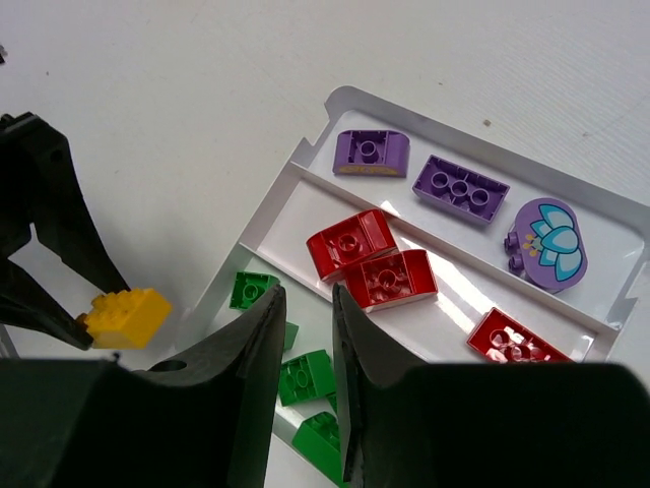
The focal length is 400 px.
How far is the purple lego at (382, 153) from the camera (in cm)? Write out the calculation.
True size ~ 6.0 cm
Endpoints: (337, 152), (409, 154)
Apparent size = sqrt((409 - 337)**2 + (154 - 152)**2) = 72 px
Depth = focal length * true size / apparent size = 400 * 6.0 / 72 = 33.3 cm
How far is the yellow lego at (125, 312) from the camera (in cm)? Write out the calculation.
True size ~ 3.6 cm
Endpoints: (125, 291), (125, 348)
Apparent size = 348 - 291 = 57 px
Depth = focal length * true size / apparent size = 400 * 3.6 / 57 = 25.3 cm
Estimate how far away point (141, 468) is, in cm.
4.5
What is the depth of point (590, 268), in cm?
28.2
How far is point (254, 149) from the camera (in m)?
0.387
